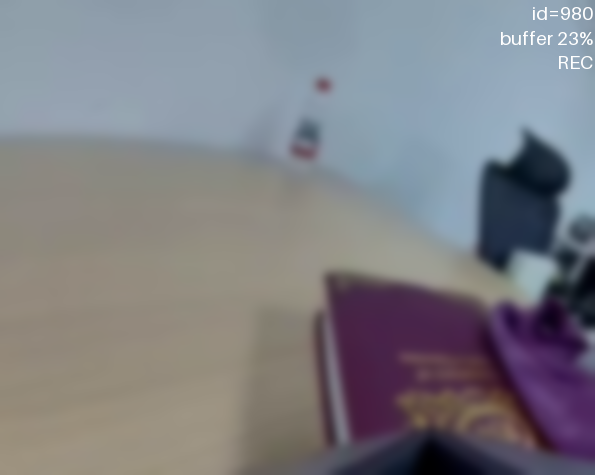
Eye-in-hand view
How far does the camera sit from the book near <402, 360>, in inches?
5.3 inches

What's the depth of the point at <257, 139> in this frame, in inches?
34.0 inches

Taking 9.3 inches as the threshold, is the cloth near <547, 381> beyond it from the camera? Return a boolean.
False

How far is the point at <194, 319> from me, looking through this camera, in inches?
8.6 inches

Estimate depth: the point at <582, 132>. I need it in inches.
67.3 inches

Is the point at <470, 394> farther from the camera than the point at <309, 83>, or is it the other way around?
The point at <309, 83>

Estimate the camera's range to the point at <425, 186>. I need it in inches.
49.2 inches

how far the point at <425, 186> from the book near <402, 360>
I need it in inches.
49.9 inches

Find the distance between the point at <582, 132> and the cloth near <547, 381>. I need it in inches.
117.9 inches

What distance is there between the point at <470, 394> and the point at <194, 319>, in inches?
7.6 inches

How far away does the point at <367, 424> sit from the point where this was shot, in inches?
4.3 inches

